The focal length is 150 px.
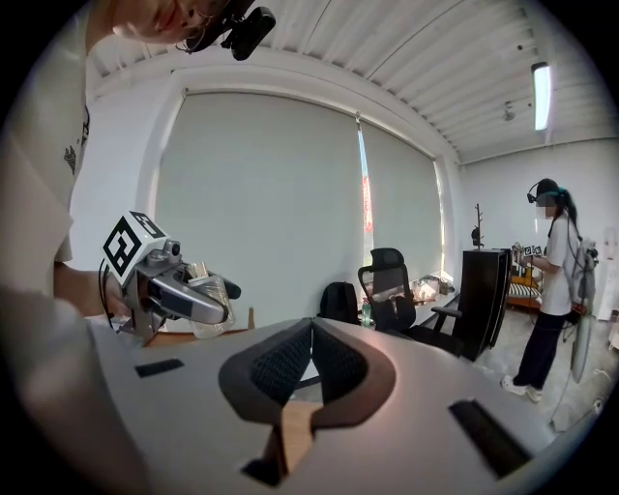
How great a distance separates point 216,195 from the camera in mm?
927

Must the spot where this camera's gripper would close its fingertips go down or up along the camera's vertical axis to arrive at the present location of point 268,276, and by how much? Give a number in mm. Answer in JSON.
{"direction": "down", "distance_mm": 179}

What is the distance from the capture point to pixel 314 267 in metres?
1.228

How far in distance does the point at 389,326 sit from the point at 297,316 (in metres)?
0.750

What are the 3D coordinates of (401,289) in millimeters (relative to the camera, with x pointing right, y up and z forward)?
(789, -370, 1124)

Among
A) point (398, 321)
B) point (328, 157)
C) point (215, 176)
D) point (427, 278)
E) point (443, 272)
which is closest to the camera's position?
point (215, 176)

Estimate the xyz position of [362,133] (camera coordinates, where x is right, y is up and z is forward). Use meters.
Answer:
(0.582, 1.282, 1.365)

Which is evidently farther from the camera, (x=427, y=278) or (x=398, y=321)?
(x=427, y=278)

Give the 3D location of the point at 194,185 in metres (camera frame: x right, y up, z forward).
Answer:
(-0.850, 0.455, 0.863)

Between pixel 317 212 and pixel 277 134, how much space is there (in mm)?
769

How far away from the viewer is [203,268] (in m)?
0.175

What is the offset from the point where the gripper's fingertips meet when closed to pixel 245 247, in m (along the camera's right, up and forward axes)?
(-0.474, 0.046, 0.915)

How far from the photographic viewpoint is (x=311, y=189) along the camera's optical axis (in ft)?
3.903

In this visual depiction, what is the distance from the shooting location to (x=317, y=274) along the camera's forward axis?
1.240 m

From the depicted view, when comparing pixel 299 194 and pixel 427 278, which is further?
pixel 427 278

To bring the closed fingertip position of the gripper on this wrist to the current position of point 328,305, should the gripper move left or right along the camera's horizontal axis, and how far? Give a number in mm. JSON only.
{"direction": "right", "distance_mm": 146}

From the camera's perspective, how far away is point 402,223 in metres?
1.600

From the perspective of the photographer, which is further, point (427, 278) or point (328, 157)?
point (427, 278)

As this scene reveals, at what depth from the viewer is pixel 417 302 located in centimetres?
157.7

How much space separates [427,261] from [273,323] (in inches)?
87.62

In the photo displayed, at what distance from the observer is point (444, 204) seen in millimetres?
1972

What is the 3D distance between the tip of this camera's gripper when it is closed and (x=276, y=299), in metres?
1.107

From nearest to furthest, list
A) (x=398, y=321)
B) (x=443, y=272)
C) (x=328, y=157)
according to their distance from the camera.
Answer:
(x=398, y=321) → (x=328, y=157) → (x=443, y=272)

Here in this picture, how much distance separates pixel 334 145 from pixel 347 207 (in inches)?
25.01

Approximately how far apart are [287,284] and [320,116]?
1.654 meters

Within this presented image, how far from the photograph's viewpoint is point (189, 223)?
0.865m

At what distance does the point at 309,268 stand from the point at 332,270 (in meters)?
0.216
